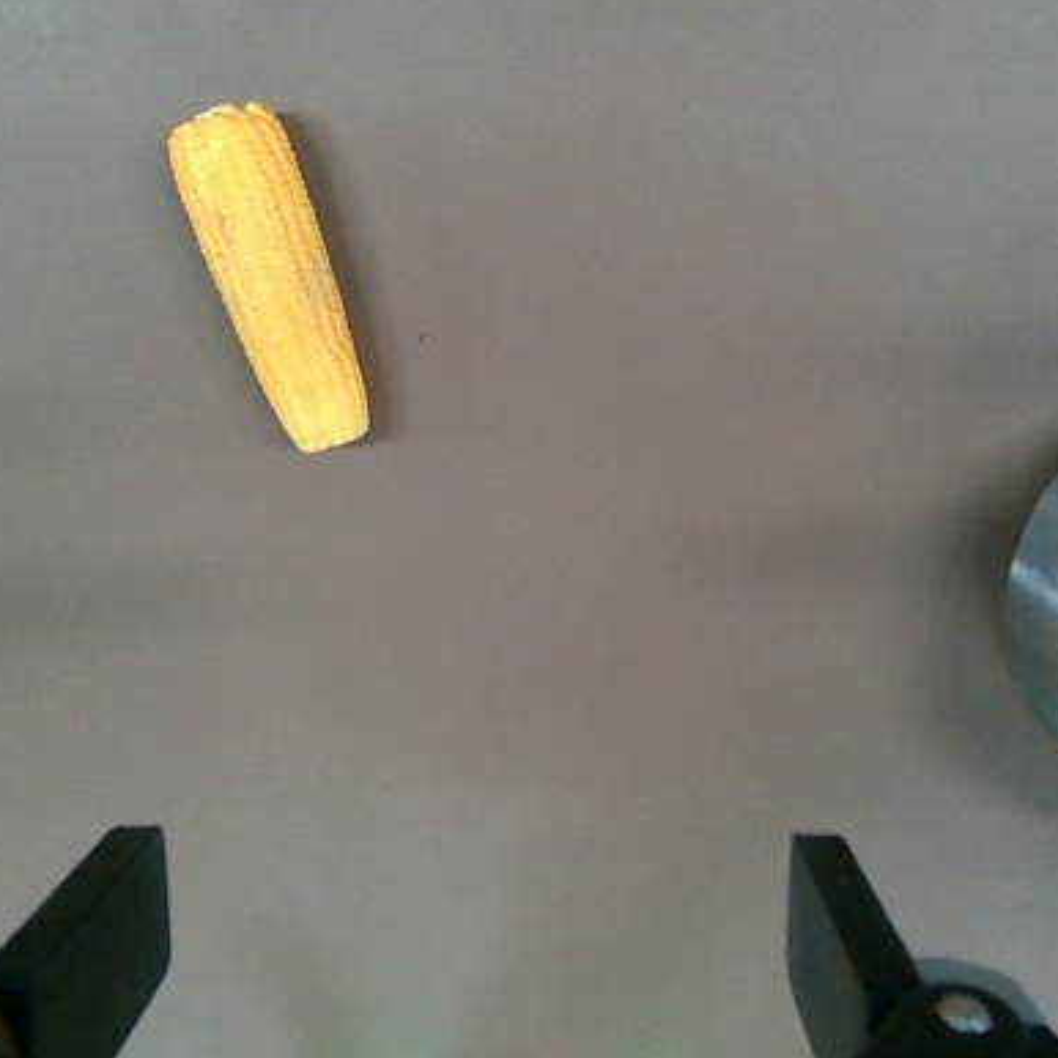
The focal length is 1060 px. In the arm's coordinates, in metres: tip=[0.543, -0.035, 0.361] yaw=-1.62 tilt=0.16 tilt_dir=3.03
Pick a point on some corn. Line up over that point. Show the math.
Corn: pixel (237, 174)
Going straight down, the gripper lands at: (534, 388)
Gap right in the image ≈ -0.120 m
Gap up in the image ≈ 0.102 m
Image right, in the arm's axes = (cos(yaw), sin(yaw)) = (cos(-1.62), sin(-1.62)) = (-0.049, -0.999)
Image up, in the arm's axes = (-sin(yaw), cos(yaw)) = (0.999, -0.049)
Move = gap right × image right + gap up × image up = -0.120 × (-0.049, -0.999) + 0.102 × (0.999, -0.049) = (0.108, 0.115) m
New position = tip + move = (0.543, -0.035) + (0.108, 0.115) = (0.651, 0.080) m
Distance to move = √(0.108² + 0.115²) = 0.158 m
Lined up already (within 0.02 m)? 0.158 ≥ 0.02, so no
